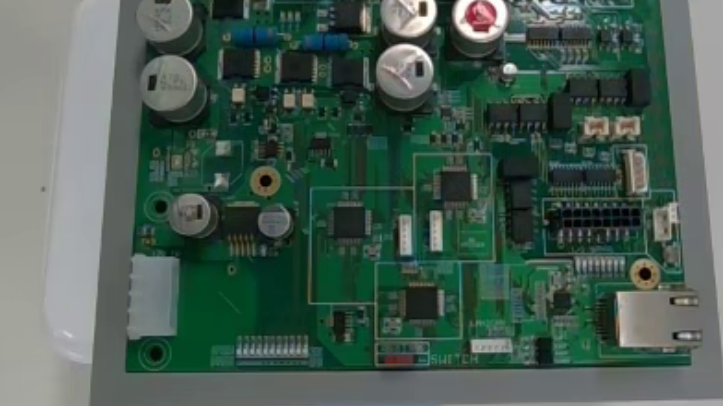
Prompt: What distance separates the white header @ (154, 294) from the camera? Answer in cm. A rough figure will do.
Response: 21

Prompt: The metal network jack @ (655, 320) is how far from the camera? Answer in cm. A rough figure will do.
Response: 21

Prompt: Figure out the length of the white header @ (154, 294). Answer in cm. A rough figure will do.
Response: 2

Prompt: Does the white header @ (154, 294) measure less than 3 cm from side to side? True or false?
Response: true

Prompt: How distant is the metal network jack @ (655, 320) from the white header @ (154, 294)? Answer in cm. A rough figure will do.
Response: 14

